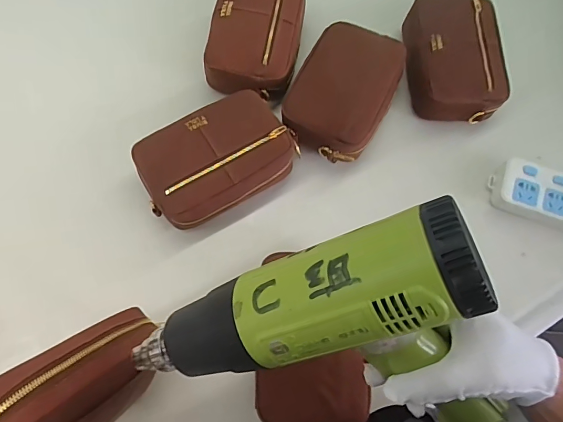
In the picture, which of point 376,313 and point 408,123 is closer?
point 376,313

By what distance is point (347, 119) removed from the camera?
20.91 inches

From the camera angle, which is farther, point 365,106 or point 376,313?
point 365,106

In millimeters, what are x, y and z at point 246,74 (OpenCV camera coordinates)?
(-47, -183, 549)

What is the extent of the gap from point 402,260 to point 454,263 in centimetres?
2.6

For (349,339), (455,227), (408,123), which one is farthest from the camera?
(408,123)

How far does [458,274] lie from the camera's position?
0.206 meters

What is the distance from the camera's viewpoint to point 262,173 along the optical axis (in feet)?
1.691

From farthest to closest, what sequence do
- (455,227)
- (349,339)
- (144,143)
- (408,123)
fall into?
(408,123), (144,143), (349,339), (455,227)

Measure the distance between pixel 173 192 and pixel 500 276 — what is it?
45.1 cm

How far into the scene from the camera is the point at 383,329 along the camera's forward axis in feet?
0.752

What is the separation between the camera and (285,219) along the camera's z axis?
0.553 metres

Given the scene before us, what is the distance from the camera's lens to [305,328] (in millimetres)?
243

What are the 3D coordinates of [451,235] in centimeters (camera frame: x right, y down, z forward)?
(8.7, 1.3, 20.9)

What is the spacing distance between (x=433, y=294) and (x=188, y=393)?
1.270ft

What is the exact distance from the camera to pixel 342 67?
0.553m

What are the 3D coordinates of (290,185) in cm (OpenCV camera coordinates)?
(1.2, -3.6, 55.9)

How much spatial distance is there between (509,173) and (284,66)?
1.087 feet

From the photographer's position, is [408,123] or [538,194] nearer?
[538,194]

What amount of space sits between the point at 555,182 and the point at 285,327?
474mm

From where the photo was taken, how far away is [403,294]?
8.52 inches

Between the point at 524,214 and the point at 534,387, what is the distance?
12.60 inches

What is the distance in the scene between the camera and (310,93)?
0.544 meters
